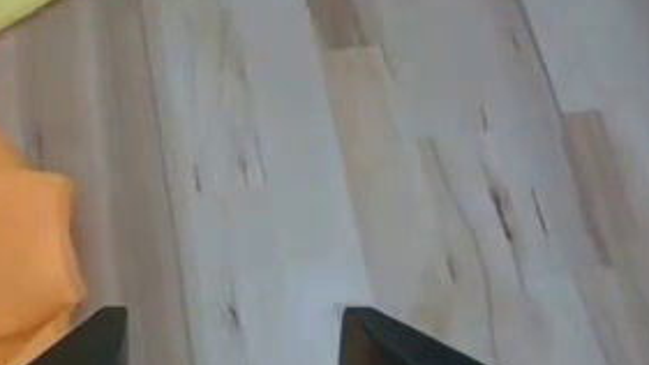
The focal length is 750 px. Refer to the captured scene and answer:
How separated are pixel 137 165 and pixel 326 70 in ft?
0.41

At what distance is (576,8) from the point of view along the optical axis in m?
0.50

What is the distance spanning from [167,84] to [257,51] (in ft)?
0.19

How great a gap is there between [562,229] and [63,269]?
267 mm

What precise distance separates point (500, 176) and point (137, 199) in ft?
0.66

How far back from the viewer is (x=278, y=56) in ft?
1.47

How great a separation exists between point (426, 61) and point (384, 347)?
0.39 meters

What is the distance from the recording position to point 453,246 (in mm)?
424

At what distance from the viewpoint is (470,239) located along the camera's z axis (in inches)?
16.82

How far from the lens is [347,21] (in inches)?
18.30

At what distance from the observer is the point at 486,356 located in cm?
40.5

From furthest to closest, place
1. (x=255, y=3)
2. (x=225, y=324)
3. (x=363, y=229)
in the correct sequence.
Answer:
(x=255, y=3) → (x=363, y=229) → (x=225, y=324)

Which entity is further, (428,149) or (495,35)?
(495,35)

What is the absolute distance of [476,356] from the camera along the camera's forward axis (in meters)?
0.40

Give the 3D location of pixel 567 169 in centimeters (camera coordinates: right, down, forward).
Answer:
(13.1, -0.6, 45.4)

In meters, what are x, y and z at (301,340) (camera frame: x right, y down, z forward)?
(-0.013, 0.081, 0.388)

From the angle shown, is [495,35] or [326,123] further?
[495,35]

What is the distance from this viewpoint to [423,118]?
1.475 feet

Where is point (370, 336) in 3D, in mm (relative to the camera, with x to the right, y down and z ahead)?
(5, 19, 96)

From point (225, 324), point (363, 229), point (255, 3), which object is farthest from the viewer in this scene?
point (255, 3)

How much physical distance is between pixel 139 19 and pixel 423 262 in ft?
0.70

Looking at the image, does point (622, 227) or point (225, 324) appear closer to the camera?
point (225, 324)

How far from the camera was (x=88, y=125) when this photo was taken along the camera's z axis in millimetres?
407
